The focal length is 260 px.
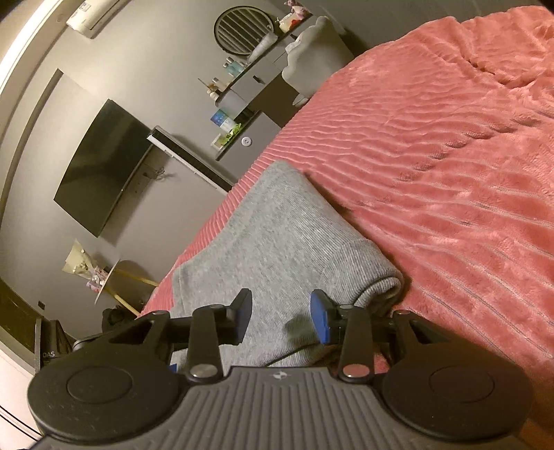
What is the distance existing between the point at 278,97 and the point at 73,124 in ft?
5.74

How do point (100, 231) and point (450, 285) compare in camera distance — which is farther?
point (100, 231)

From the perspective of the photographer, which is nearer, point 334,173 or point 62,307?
point 334,173

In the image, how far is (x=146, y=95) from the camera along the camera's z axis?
65.00 inches

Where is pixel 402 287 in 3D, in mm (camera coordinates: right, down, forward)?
(76, 31, 151)

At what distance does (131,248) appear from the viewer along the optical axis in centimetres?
218.0

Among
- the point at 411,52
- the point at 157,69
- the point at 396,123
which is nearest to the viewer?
the point at 396,123

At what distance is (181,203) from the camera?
6.997 ft

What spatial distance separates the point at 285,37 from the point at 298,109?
54.4 centimetres

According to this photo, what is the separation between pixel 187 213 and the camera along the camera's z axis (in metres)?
2.18

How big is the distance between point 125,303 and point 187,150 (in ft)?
4.53

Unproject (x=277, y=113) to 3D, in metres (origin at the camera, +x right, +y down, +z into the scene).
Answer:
(-0.028, -0.832, 1.617)

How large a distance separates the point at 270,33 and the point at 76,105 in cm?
168.7

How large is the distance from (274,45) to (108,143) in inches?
58.24

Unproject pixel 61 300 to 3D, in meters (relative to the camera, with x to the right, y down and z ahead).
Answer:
(-2.570, 0.740, 2.196)

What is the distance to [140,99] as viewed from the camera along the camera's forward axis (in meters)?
1.65

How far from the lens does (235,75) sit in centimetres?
168.0

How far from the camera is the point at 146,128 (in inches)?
68.58

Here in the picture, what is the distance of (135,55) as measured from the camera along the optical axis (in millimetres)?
1488

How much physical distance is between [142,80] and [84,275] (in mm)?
1748

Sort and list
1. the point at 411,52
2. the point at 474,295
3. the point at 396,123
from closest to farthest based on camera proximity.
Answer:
the point at 474,295 → the point at 396,123 → the point at 411,52

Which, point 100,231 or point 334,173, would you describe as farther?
point 100,231

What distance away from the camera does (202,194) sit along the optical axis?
2141 millimetres
